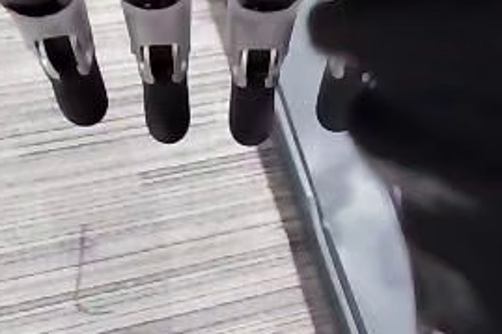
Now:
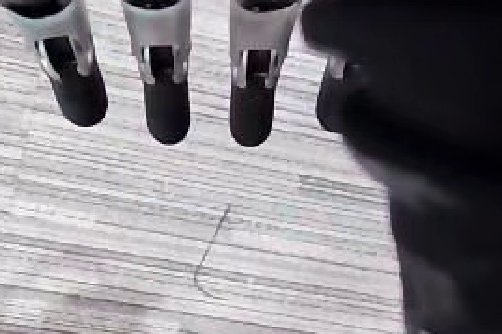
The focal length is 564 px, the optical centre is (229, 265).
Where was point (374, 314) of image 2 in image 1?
[255, 268]
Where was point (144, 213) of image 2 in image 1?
[5, 264]
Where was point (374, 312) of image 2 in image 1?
[254, 267]
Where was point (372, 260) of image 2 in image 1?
[235, 221]
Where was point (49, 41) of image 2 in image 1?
on the gripper
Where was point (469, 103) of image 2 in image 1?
on the gripper
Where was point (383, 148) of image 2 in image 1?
on the gripper
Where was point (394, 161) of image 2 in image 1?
on the gripper
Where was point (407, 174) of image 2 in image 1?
on the gripper
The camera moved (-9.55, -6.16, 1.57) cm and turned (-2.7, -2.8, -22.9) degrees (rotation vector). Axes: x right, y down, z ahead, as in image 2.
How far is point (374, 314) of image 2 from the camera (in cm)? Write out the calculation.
Same point in image 1: (255, 268)
Lens distortion: small
Corrected for the turn = (255, 268) rotated by (2.7, 2.8, 22.9) degrees = (284, 257)
Parallax in x = 284 - 374 = -90 px
Pixels from centre = 284 - 229 = 55 px
Depth = (focal length * move right - pixels from centre * move ahead) / parallax = (564 * (-9.55) - 55 * 1.57) / (-90) = (-5386.2 - 86.35) / (-90) = -5472.55 / (-90) = 60.8 cm
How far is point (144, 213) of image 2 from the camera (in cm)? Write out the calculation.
Same point in image 1: (5, 264)
Lens distortion: small
Corrected for the turn = (5, 264) rotated by (2.7, 2.8, 22.9) degrees = (58, 158)
Parallax in x = 58 - 144 = -86 px
Pixels from centre = 58 - 229 = -171 px
Depth = (focal length * move right - pixels from centre * move ahead) / parallax = (564 * (-9.55) - (-171) * 1.57) / (-86) = (-5386.2 - (-268.47)) / (-86) = -5117.73 / (-86) = 59.5 cm
